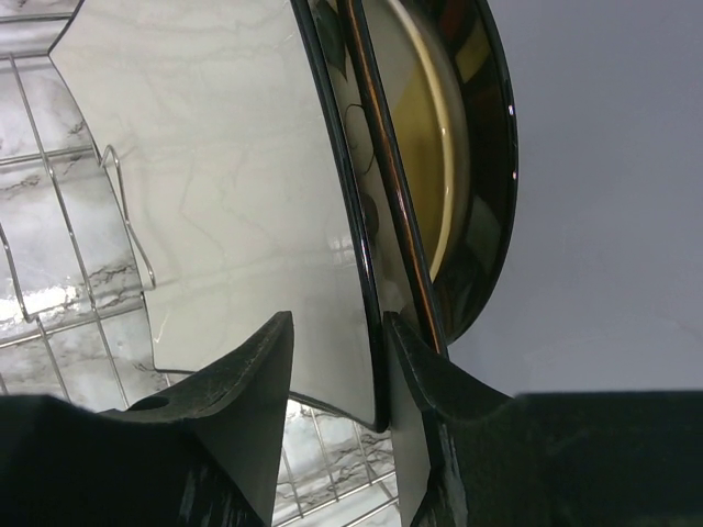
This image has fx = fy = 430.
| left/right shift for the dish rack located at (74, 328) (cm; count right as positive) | -18.9 |
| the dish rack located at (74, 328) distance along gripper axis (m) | 0.079 |
